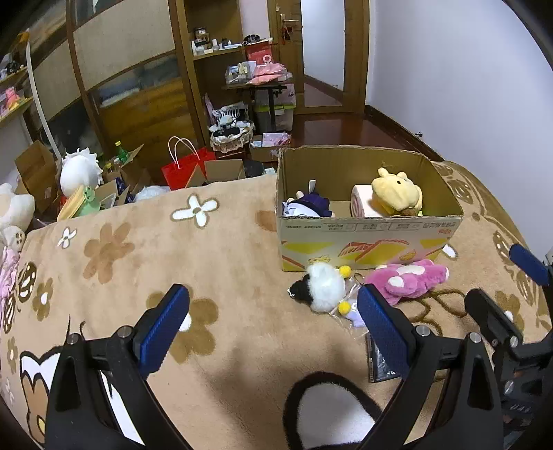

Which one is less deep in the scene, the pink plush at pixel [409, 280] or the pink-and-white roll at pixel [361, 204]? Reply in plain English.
It's the pink plush.
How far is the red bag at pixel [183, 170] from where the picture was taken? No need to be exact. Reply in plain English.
Close to 784mm.
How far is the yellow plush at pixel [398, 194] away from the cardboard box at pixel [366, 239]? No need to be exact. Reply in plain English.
Best guess: 83mm.
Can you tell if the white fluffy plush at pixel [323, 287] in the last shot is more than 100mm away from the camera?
Yes.
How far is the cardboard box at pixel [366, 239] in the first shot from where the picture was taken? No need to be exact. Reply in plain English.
The camera is 225mm from the cardboard box at pixel [366, 239] in the first shot.
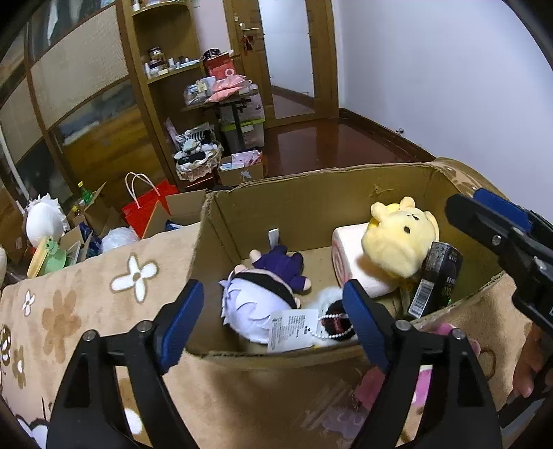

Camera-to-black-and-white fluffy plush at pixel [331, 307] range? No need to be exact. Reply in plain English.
171mm or so.
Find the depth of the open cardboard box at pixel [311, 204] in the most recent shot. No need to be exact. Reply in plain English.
Somewhere near 209mm.
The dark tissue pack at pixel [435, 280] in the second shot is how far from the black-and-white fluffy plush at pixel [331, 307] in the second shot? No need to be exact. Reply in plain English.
My estimate is 92mm.
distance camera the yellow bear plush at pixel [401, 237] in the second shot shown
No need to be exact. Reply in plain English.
About 142mm.
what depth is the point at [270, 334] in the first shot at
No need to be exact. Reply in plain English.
Close to 233mm.
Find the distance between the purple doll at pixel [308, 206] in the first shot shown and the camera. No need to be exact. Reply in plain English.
Around 291mm.
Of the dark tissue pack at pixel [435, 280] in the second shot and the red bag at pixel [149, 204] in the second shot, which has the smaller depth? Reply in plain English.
The dark tissue pack is the nearer one.
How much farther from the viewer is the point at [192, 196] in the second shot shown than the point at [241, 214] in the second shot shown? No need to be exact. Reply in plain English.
491mm, approximately.
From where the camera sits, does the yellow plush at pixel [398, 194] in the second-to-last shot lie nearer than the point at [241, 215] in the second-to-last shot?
Yes.
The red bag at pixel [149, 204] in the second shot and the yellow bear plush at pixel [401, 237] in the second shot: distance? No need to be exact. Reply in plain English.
763mm
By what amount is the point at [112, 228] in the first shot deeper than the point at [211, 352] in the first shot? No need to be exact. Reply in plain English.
The point at [112, 228] in the first shot is farther by 156mm.
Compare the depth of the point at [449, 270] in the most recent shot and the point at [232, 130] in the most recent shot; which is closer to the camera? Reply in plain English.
Pretty sure it's the point at [449, 270] in the most recent shot.
